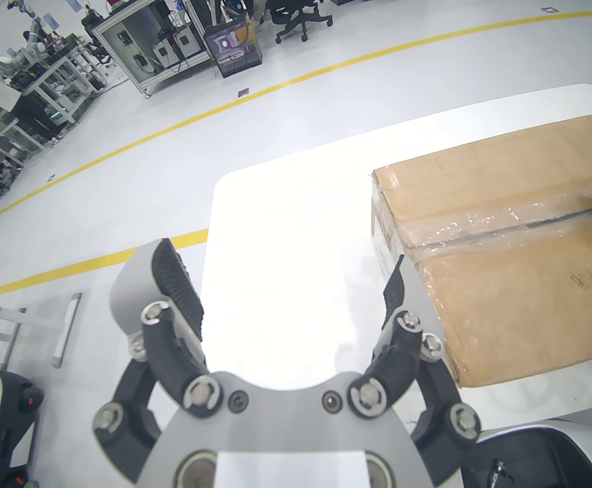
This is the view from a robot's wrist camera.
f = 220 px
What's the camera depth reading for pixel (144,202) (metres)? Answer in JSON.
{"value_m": 1.71}
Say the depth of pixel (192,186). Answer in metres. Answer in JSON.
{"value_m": 1.63}
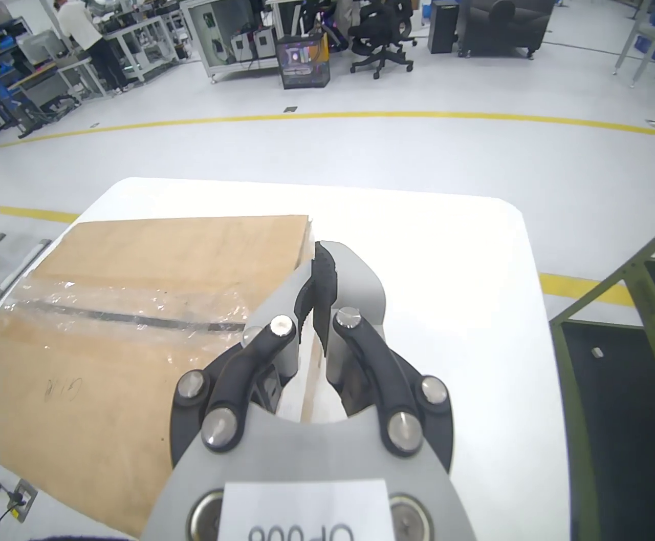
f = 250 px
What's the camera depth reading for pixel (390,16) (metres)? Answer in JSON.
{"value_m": 2.01}
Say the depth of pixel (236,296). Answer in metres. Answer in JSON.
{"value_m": 0.20}
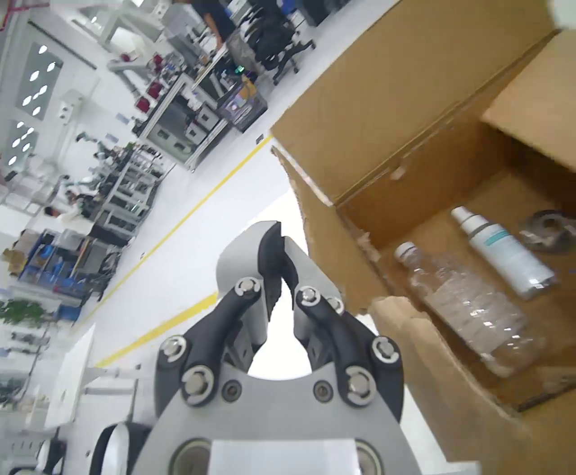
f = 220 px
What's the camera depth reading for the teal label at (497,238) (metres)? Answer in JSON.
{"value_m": 0.25}
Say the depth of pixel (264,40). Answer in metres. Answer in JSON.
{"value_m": 2.31}
